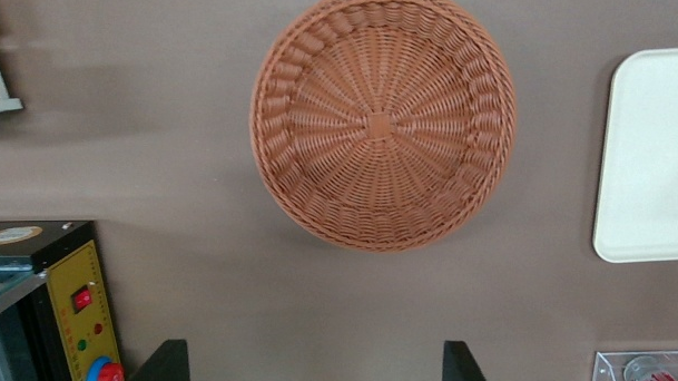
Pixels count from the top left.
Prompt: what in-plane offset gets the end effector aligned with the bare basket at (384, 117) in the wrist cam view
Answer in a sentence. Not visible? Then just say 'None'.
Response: You'd go 5.4 centimetres right and 10.1 centimetres up.

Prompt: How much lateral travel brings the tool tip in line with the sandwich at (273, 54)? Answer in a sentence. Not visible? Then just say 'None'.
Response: None

